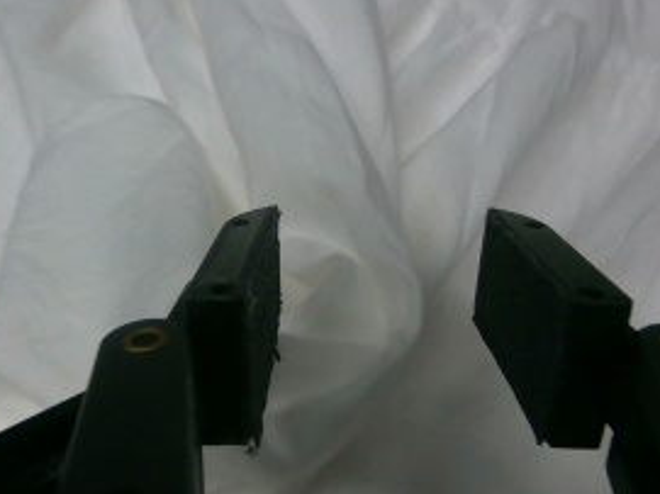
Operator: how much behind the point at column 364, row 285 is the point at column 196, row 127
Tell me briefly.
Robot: Roughly 1.5 inches.
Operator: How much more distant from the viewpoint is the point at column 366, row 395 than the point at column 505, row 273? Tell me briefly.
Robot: The point at column 366, row 395 is farther by 2.4 inches.
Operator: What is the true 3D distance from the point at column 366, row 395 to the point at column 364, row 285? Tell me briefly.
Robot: They're about 1.4 inches apart.
